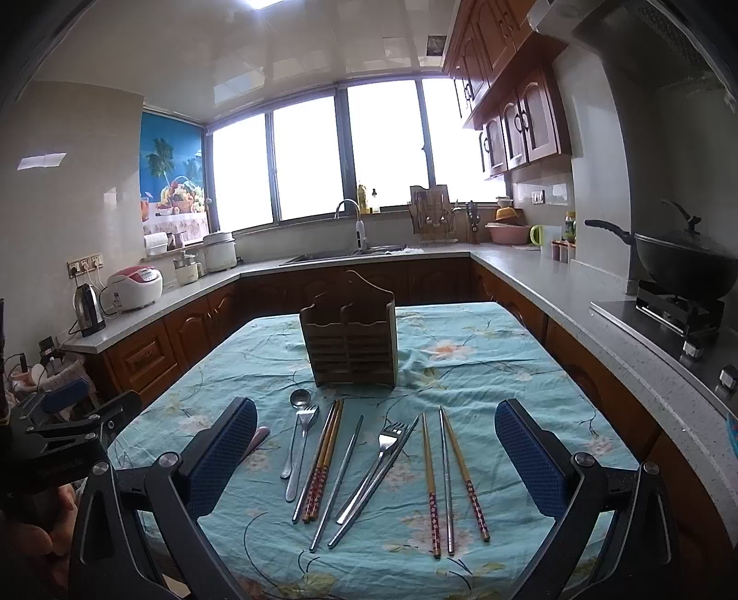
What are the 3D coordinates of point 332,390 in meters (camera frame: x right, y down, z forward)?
(-0.067, 0.118, 0.436)

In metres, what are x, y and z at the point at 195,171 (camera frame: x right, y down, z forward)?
(-1.491, -1.204, 1.787)

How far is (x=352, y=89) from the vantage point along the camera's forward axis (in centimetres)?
166.7

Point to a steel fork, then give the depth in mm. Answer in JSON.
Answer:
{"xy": [298, 455], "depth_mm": 304}

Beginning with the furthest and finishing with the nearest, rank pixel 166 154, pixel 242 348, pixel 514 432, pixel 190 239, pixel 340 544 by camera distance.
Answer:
pixel 190 239 → pixel 166 154 → pixel 242 348 → pixel 340 544 → pixel 514 432

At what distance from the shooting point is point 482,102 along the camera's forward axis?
1.136m

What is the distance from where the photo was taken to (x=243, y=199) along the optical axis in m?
2.040

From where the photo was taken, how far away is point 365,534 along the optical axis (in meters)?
0.200

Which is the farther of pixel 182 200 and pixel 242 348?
pixel 182 200

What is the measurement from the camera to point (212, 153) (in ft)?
6.215

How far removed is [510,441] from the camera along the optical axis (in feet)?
0.308

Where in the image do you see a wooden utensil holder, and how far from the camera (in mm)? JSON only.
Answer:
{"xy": [352, 344], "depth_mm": 420}

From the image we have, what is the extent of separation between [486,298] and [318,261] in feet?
3.105

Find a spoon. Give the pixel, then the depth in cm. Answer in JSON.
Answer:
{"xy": [295, 427], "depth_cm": 35.6}

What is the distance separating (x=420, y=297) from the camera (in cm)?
149.2

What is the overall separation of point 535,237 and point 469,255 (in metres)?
0.362

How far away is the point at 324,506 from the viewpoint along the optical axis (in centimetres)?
23.3

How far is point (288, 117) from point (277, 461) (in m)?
2.369

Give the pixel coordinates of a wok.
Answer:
[683, 266]

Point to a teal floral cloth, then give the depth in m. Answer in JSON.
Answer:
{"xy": [485, 369], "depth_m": 0.440}

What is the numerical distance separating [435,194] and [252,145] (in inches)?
60.52

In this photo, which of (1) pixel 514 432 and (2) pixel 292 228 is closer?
(1) pixel 514 432
